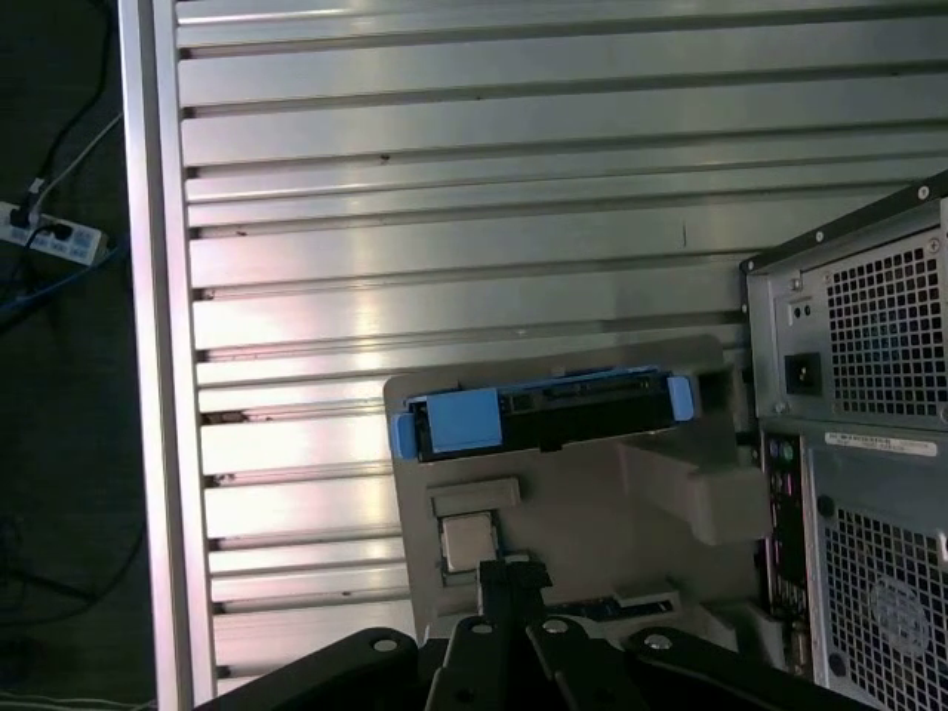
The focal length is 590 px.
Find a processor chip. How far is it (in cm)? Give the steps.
Position in the image: (471, 541)
Edge pixels: (465, 514), (473, 570)
Size in the image = √((473 − 465)² + (570 − 514)²) = 57 px
Real size ≈ 3.3 cm
Distance from the camera = focal length × real size / size in the image = 590 × 3.3 / 57 = 34.2 cm
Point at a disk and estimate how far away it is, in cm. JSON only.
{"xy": [541, 416], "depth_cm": 22.2}
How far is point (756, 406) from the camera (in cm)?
37.4
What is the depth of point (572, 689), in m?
0.089
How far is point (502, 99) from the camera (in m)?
0.387
